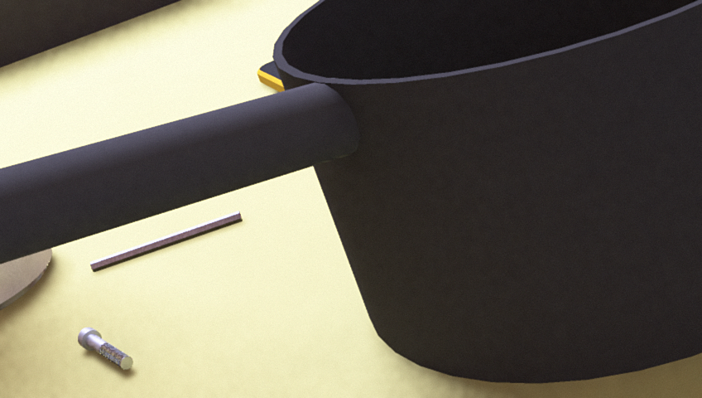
If I drew a straight line from the bolt located at (103, 347) to the surface at (574, 339), how long would it be? Reply in plain English. The distance separating the bolt located at (103, 347) and the surface at (574, 339) is roughly 183 millimetres.
Give me the depth of the bolt located at (103, 347). Reply in plain English. The bolt located at (103, 347) has a depth from the camera of 452 millimetres.
Tell me the distance from the camera to the surface at (465, 122). Reply in plain English. The surface at (465, 122) sits 326 millimetres from the camera.
